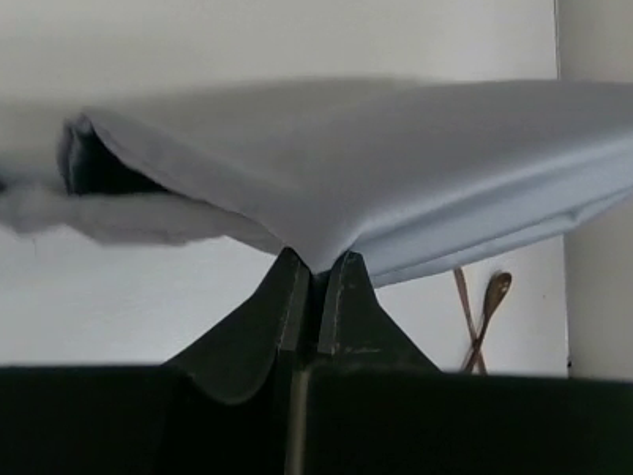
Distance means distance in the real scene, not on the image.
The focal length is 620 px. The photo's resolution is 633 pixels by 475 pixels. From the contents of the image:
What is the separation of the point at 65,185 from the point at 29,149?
3.2cm

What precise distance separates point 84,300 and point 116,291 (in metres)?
0.023

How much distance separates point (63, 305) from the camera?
1.415 feet

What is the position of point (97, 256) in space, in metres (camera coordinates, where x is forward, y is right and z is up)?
(0.443, -0.153, -0.013)

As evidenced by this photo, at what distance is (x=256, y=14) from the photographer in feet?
1.683

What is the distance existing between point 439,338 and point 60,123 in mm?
478

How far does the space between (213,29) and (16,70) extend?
0.155 m

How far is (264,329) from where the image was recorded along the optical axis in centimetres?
9.6

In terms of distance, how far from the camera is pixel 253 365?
8.1 centimetres

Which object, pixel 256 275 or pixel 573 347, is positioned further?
pixel 573 347

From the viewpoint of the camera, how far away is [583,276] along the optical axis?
970 millimetres

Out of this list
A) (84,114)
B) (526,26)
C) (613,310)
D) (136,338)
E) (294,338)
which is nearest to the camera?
(294,338)

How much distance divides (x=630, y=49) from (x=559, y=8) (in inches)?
5.03

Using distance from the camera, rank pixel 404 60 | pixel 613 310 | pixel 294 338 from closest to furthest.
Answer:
pixel 294 338 < pixel 404 60 < pixel 613 310

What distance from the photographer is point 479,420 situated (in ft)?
0.108

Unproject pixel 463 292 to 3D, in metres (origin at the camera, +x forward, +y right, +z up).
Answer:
(0.744, 0.177, -0.066)

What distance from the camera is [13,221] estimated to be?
40.4 centimetres

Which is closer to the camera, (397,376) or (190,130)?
(397,376)

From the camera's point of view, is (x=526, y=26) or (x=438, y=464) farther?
(x=526, y=26)

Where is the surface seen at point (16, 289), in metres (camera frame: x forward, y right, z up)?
(0.410, -0.193, -0.033)

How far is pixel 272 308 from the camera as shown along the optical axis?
10.5 cm

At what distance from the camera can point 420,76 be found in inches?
26.04

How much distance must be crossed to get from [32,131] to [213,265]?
171mm
